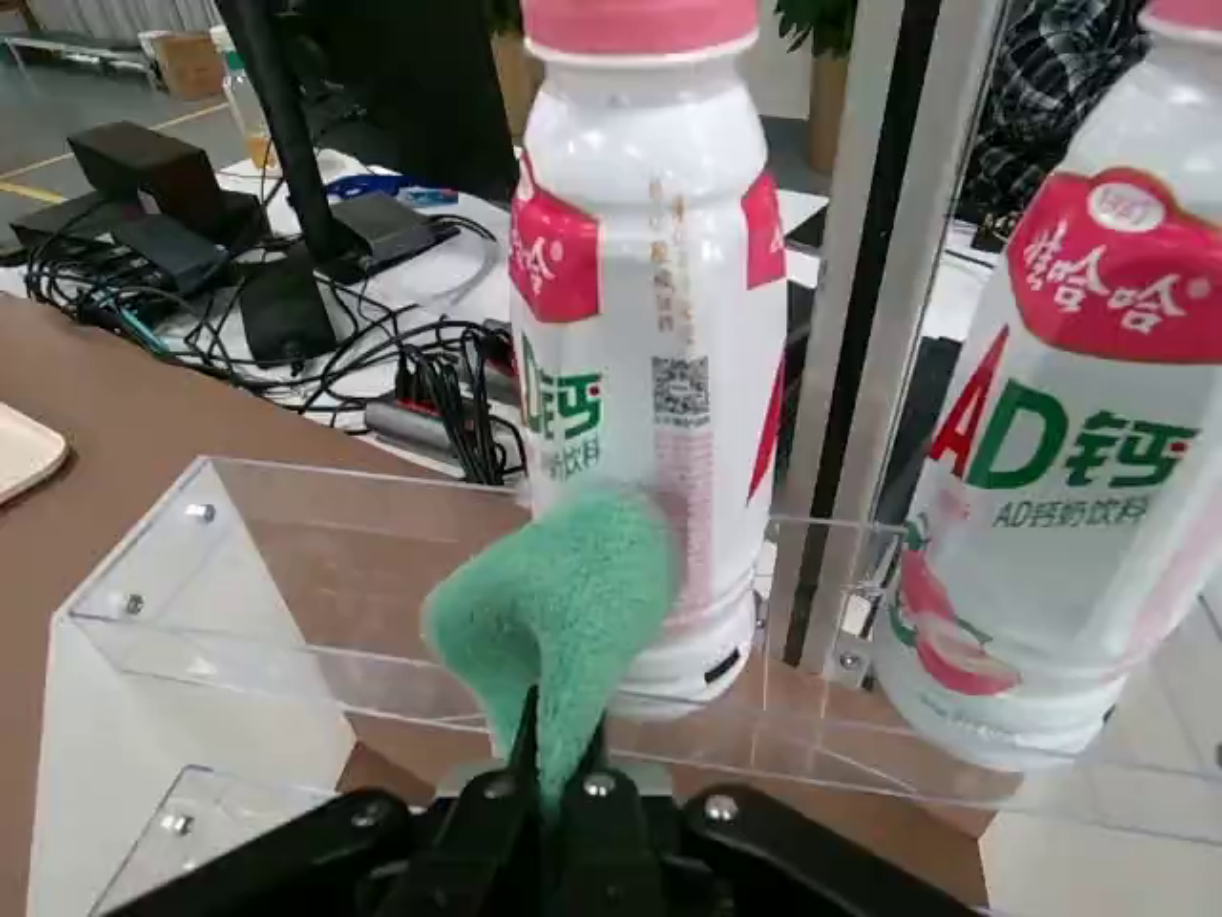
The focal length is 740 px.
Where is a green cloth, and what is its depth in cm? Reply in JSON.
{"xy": [556, 612], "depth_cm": 14.2}
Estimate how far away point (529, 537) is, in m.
0.152
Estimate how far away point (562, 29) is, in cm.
11.6
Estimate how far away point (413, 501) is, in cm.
27.3
